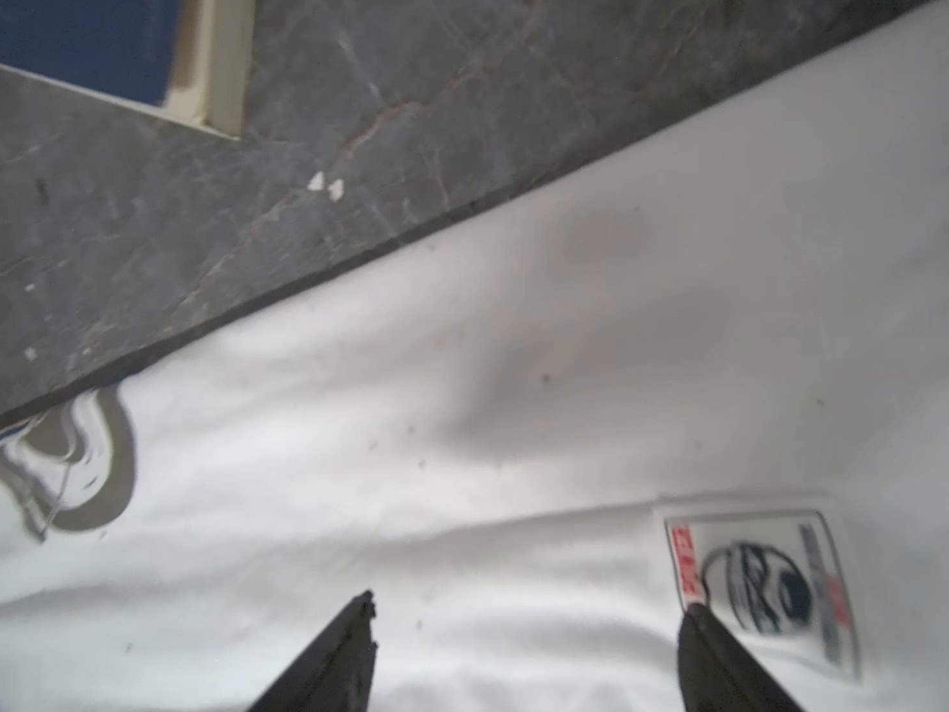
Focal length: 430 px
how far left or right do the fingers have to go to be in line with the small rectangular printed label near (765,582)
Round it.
6 centimeters to the right
